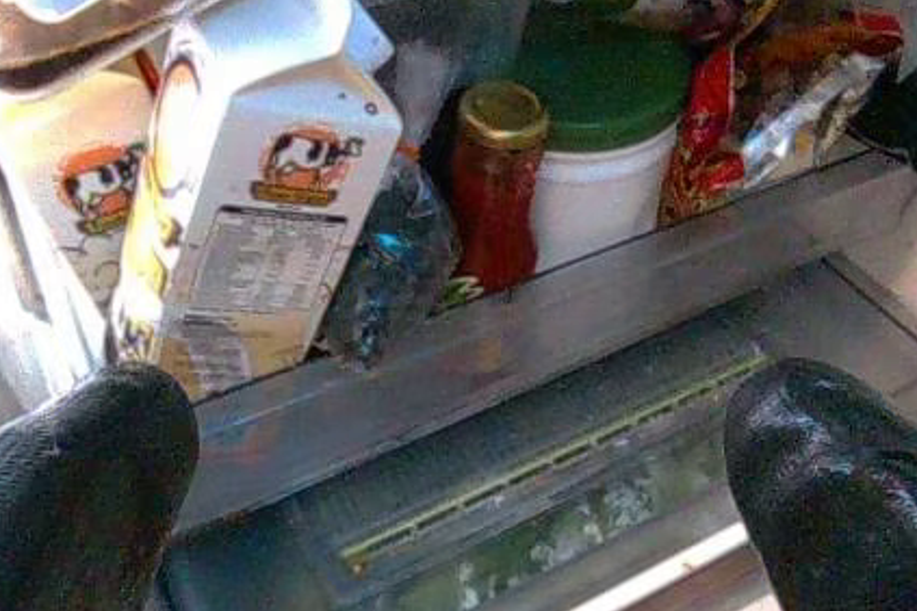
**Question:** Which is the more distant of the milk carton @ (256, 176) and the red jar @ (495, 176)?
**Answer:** The red jar

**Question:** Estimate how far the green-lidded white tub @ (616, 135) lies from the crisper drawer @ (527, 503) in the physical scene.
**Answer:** 0.198 metres

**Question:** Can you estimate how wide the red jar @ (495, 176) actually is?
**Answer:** 0.036 metres

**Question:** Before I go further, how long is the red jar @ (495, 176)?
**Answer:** 0.097 metres

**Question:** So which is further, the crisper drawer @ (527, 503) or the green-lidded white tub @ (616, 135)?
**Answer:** The crisper drawer

